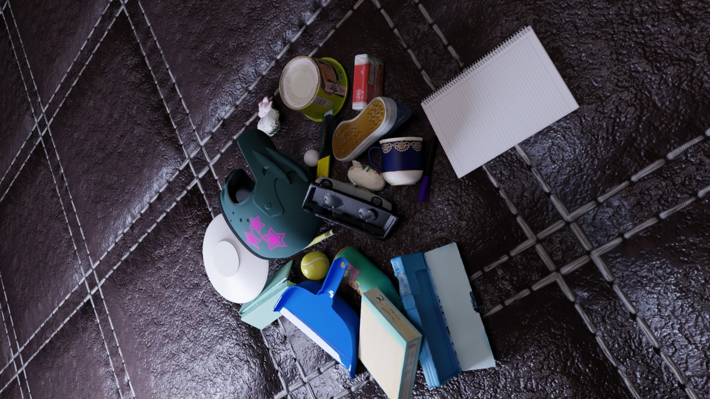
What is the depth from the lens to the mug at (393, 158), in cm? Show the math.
Edge pixels: (368, 160), (423, 160)
Real size parallel to the image plane ≈ 11.0 cm
Size in pixels = 423 - 368 = 55 px
Focal length ≈ 510 px
Depth = focal length × real size / size in pixels = 510 × 11.0 / 55 = 102.0 cm
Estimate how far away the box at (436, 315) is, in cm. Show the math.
Edge pixels: (416, 252), (456, 376)
Real size parallel to the image plane ≈ 24.3 cm
Size in pixels = √((456 - 416)² + (376 - 252)²) = 130 px
Depth = focal length × real size / size in pixels = 510 × 24.3 / 130 = 95.3 cm
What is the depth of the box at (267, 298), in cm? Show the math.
Edge pixels: (292, 261), (239, 314)
Real size parallel to the image plane ≈ 18.5 cm
Size in pixels = √((292 - 239)² + (314 - 261)²) = 75 px
Depth = focal length × real size / size in pixels = 510 × 18.5 / 75 = 125.8 cm
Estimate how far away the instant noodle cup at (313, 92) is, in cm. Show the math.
Edge pixels: (278, 88), (348, 88)
Real size parallel to the image plane ≈ 15.7 cm
Size in pixels = 348 - 278 = 70 px
Depth = focal length × real size / size in pixels = 510 × 15.7 / 70 = 114.4 cm
